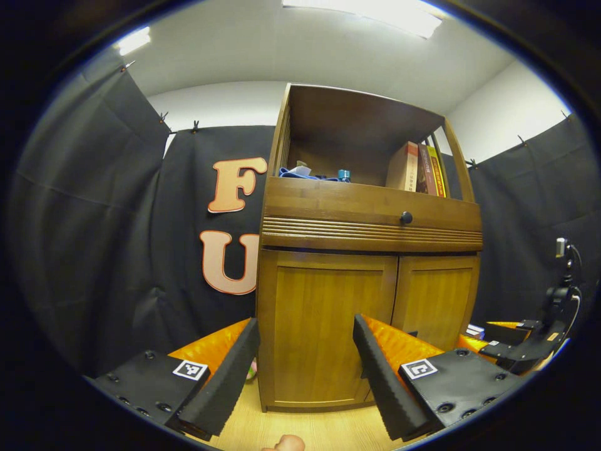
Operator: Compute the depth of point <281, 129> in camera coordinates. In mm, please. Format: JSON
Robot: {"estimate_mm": 487}
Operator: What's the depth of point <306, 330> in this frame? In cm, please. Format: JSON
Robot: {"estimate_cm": 33.9}
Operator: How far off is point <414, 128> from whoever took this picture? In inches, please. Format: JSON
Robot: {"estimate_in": 25.5}
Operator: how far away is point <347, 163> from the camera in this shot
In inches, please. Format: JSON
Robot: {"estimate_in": 32.4}
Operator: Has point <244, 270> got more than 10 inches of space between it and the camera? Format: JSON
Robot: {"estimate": true}
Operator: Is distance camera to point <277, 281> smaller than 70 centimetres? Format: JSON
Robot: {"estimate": true}
